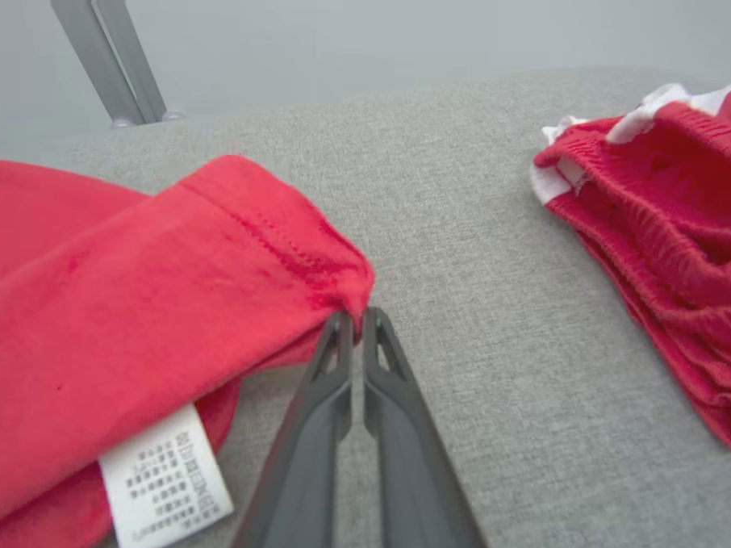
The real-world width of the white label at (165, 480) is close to 1 inch.
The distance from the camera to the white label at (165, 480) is 4 inches.
